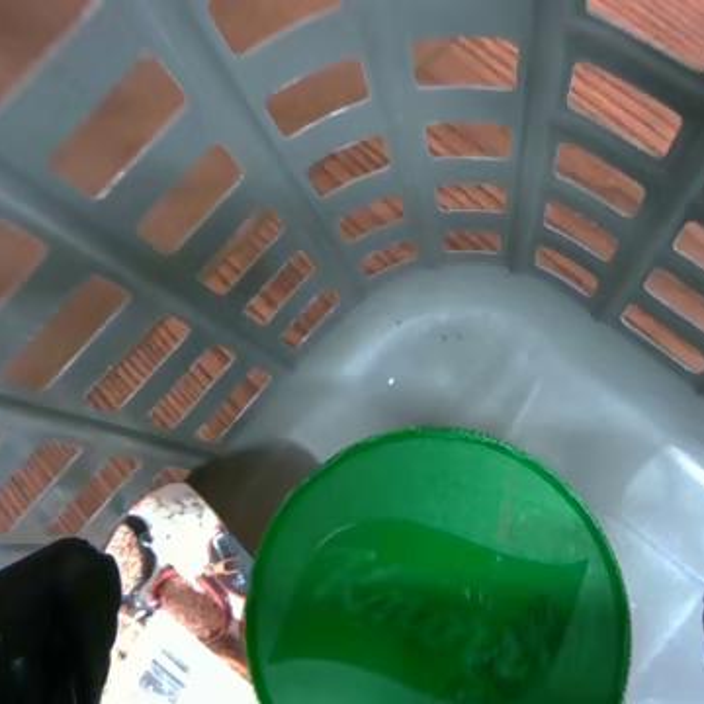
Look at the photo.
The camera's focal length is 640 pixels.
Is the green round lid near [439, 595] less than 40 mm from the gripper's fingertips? yep
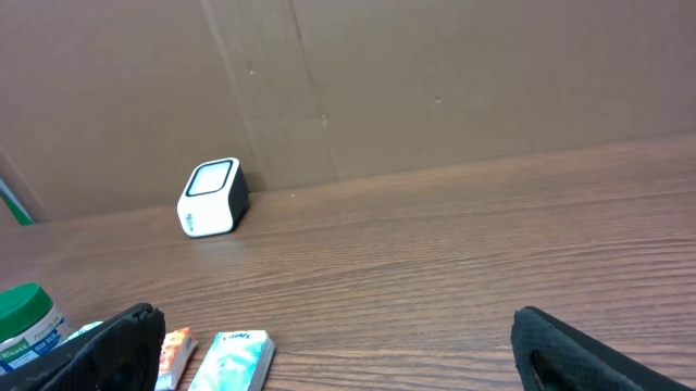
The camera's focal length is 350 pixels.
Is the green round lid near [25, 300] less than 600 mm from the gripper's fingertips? yep
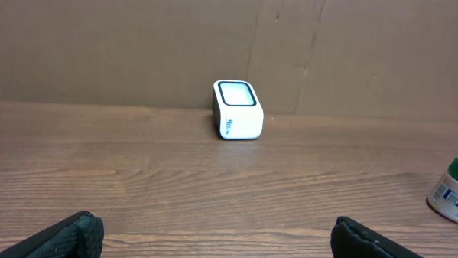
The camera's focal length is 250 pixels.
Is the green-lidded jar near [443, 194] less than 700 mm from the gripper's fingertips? yep
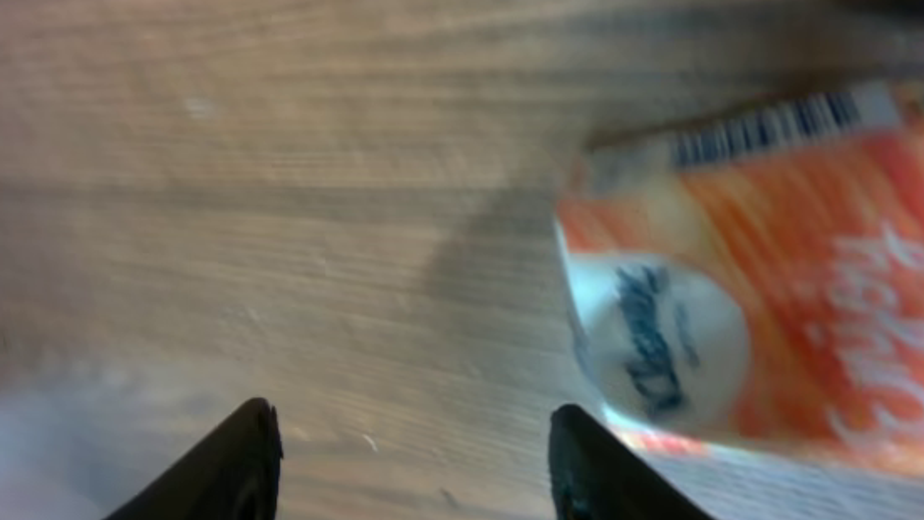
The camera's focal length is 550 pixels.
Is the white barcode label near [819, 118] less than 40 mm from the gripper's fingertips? nope
